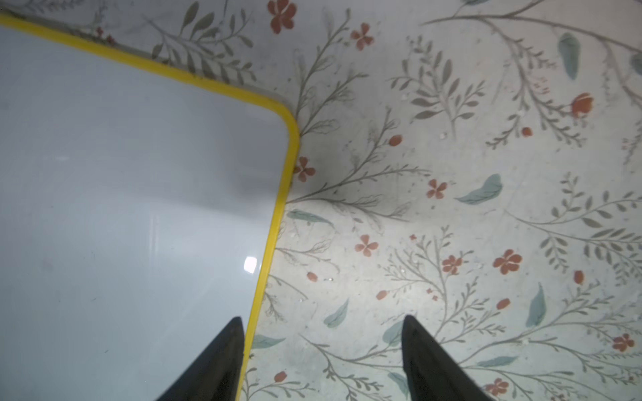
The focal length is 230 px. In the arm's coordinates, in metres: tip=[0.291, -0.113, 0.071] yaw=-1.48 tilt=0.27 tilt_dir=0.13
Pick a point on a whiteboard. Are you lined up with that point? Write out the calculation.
Whiteboard: pixel (141, 162)
Going straight down, the gripper lands at: (321, 261)
Error right in the picture ~ -0.114 m
Error up in the picture ~ 0.064 m
Picture right, in the arm's axes = (cos(yaw), sin(yaw)) = (cos(-1.48), sin(-1.48)) = (0.091, -0.996)
Picture up, in the arm's axes = (-sin(yaw), cos(yaw)) = (0.996, 0.091)
Move = error right * picture right + error up * picture up = -0.114 * (0.091, -0.996) + 0.064 * (0.996, 0.091) = (0.053, 0.119) m
New position = tip + move = (0.291, -0.113) + (0.053, 0.119) = (0.344, 0.006) m
Distance to move = sqrt(0.053**2 + 0.119**2) = 0.130 m
Lined up (within 0.02 m)? 0.130 >= 0.02, so no
